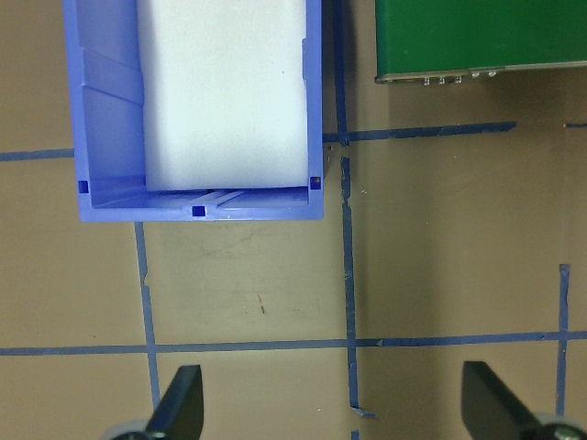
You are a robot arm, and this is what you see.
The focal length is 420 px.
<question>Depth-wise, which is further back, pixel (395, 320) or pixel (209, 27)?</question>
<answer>pixel (395, 320)</answer>
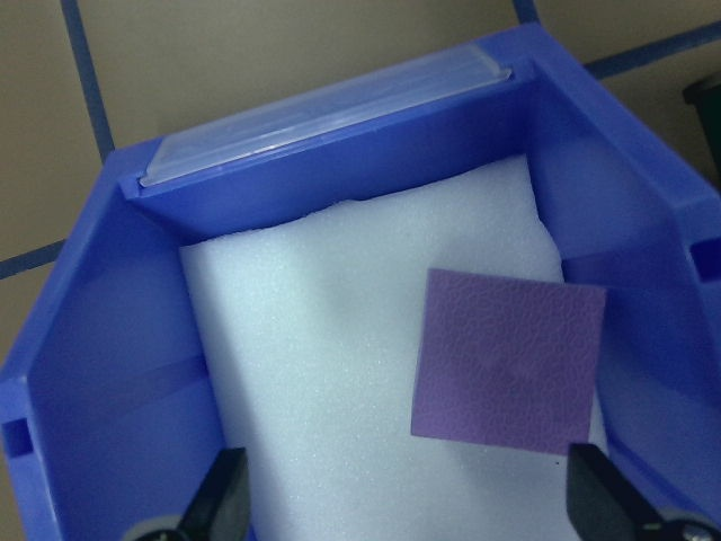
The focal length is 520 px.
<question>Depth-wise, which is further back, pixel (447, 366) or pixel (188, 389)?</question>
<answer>pixel (188, 389)</answer>
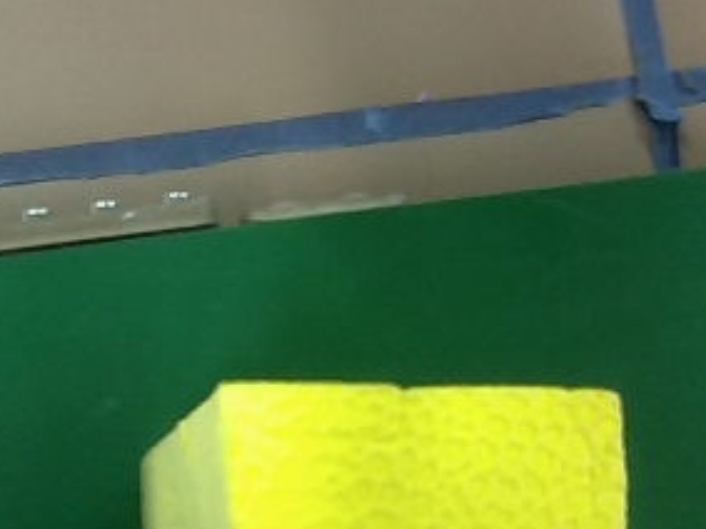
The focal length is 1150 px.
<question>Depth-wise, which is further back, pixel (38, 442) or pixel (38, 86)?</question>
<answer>pixel (38, 86)</answer>
